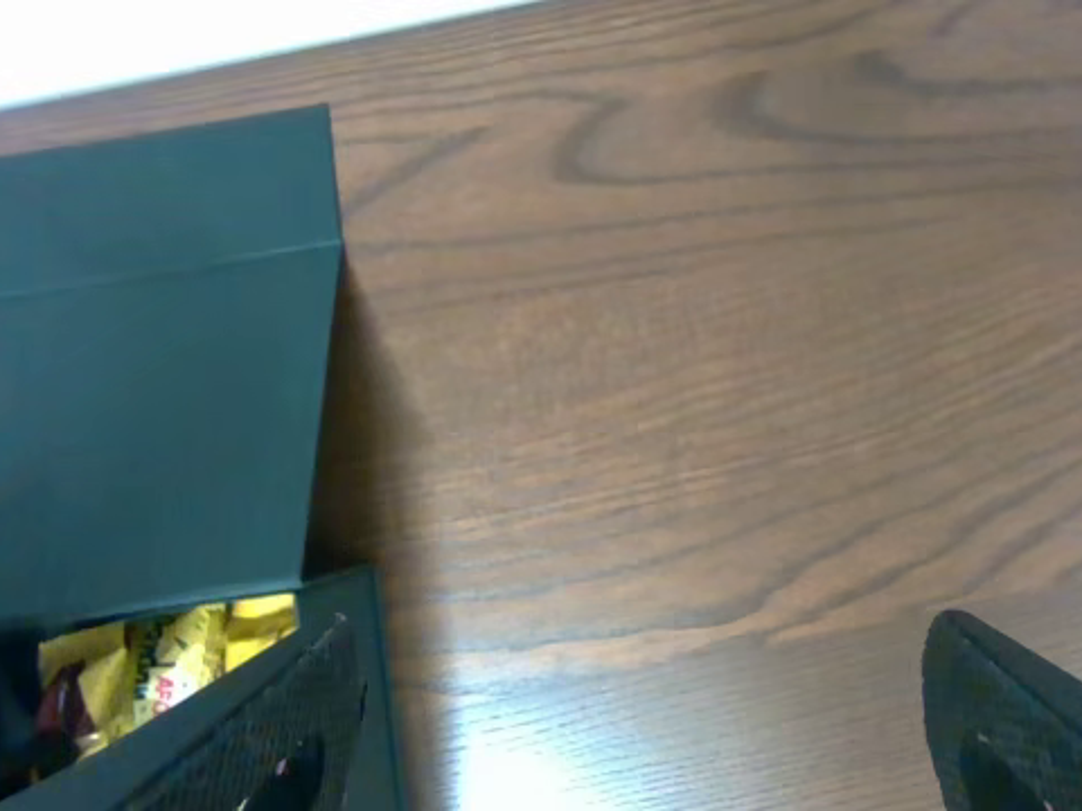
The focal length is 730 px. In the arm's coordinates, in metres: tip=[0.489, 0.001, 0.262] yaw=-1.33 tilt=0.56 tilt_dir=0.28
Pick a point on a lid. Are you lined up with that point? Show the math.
Lid: at (120, 408)
Where the gripper would land: (646, 544)
Gap right in the image ≈ -0.242 m
Gap up in the image ≈ 0.062 m
Image right, in the arm's axes = (cos(yaw), sin(yaw)) = (cos(-1.33), sin(-1.33)) = (0.238, -0.971)
Image up, in the arm's axes = (-sin(yaw), cos(yaw)) = (0.971, 0.238)
Move = gap right * image right + gap up * image up = -0.242 * (0.238, -0.971) + 0.062 * (0.971, 0.238) = (0.003, 0.250) m
Target = tip + move = (0.489, 0.001) + (0.003, 0.250) = (0.492, 0.251) m
Length of the move = sqrt(0.003^2 + 0.250^2) = 0.250 m
Lined up (within 0.02 m)? 0.250 >= 0.02, so no
